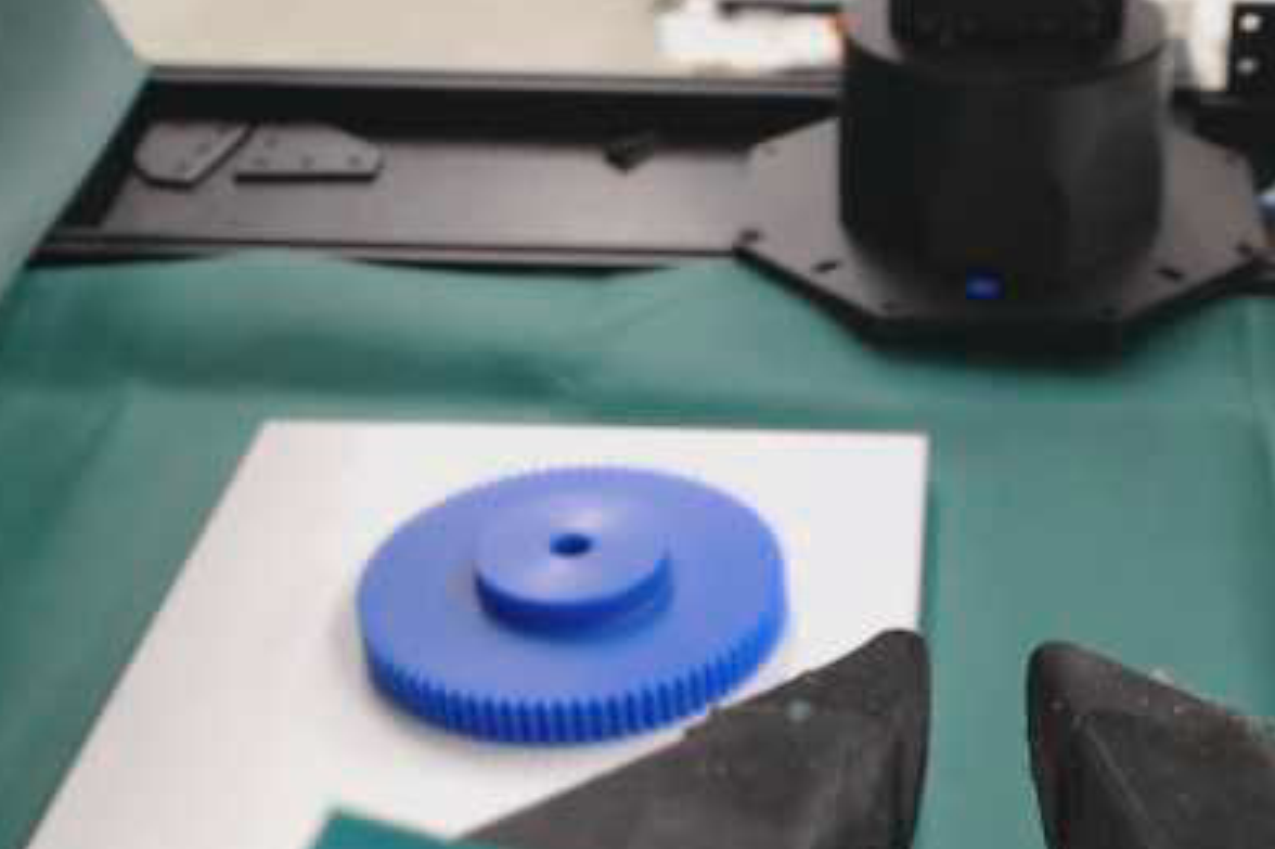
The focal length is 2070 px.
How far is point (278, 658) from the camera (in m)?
0.60
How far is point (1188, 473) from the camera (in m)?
0.69
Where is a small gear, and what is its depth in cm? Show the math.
Pixel: (557, 609)
Edge pixels: (359, 606), (785, 606)
Size in the image = 785 - 359 = 426 px
Actual size ≈ 12.3 cm
Distance = focal length · actual size / size in the image = 2070 · 12.3 / 426 = 59.8 cm
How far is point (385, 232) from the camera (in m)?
0.87
